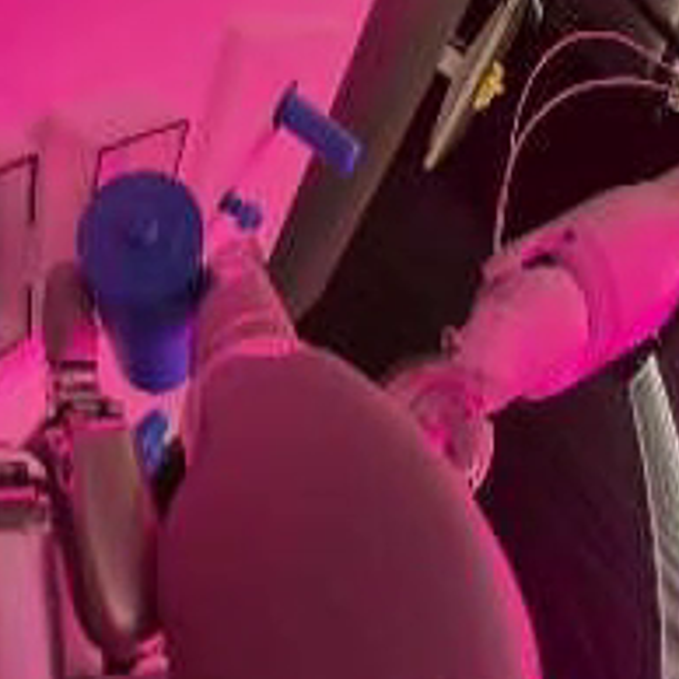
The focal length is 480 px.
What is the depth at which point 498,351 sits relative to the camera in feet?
1.322

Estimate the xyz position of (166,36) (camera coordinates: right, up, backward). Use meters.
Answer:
(-0.050, 0.079, -0.133)

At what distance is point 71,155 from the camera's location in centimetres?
10.2

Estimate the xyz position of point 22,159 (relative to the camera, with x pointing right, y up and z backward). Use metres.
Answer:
(-0.071, 0.036, -0.090)

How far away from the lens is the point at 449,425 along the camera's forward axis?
39.8cm

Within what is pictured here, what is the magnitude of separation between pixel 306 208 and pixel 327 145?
0.211 m

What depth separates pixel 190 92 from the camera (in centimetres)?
16.1

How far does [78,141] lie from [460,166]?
2.333 meters

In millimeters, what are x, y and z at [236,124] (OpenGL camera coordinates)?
(-41, 75, -194)

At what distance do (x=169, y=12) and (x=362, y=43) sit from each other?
0.722ft

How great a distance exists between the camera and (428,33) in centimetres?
50.4

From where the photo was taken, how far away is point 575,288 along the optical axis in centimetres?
40.0

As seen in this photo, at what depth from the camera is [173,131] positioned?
5.16 inches

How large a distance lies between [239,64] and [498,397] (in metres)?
0.312

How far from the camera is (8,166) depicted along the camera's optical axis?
0.087 m

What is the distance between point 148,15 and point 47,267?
0.069 m

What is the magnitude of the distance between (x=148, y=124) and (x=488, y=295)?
1.178 ft

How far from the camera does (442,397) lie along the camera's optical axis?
41.5 cm
